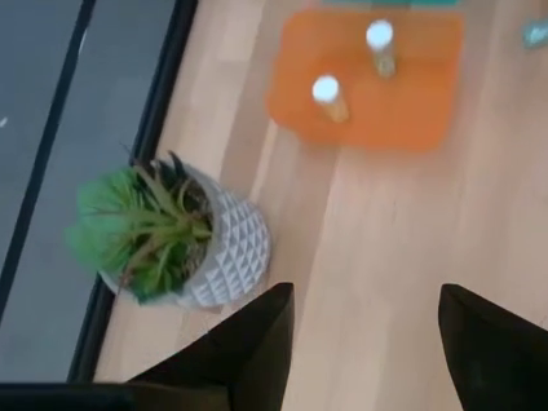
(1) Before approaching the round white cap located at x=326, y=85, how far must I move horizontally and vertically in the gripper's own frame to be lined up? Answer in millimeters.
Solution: The in-plane displacement from the gripper axis to the round white cap located at x=326, y=85 amounts to 13 mm to the left and 54 mm up.
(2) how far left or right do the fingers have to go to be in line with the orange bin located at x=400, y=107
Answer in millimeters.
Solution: For the fingers to line up with the orange bin, the hand should shift 69 mm to the right.
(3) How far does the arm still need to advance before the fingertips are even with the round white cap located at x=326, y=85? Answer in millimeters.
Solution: To be level with the round white cap located at x=326, y=85, the gripper must still advance 351 mm.
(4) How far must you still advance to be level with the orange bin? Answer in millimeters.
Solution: In the pointing direction, the distance still to close between the jaws and the orange bin is 390 mm.
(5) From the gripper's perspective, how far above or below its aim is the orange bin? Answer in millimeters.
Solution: The vertical component of the orange bin's offset from the gripper axis, in the wrist image, is 31 mm up.
